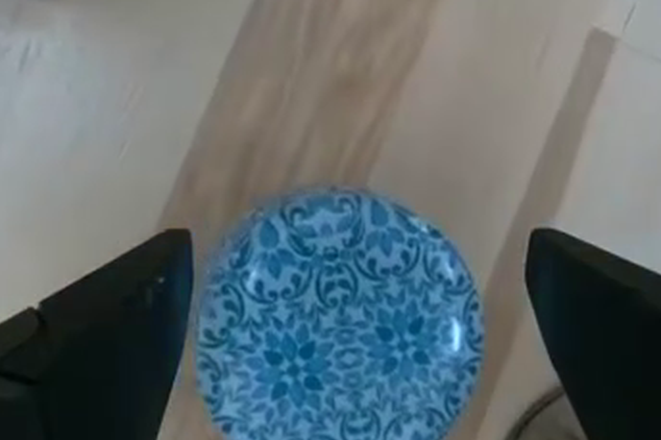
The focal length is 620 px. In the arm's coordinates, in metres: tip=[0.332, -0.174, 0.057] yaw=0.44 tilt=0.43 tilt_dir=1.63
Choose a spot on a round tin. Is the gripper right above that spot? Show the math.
Round tin: at (341, 337)
Spot straight below the gripper: (337, 249)
Gap right in the picture ≈ 0.001 m
Gap up in the picture ≈ -0.018 m
Picture right, in the arm's axes = (cos(yaw), sin(yaw)) = (cos(0.44), sin(0.44)) = (0.905, 0.426)
Picture up, in the arm's axes = (-sin(yaw), cos(yaw)) = (-0.426, 0.905)
Move = gap right · picture right + gap up · picture up = 0.001 · (0.905, 0.426) + (-0.018) · (-0.426, 0.905) = (0.009, -0.016) m
Target = tip + move = (0.332, -0.174) + (0.009, -0.016) = (0.341, -0.190) m
Length of the move = √(0.009² + (-0.016)²) = 0.018 m
Lined up (within 0.02 m)? 0.018 < 0.02, so yes
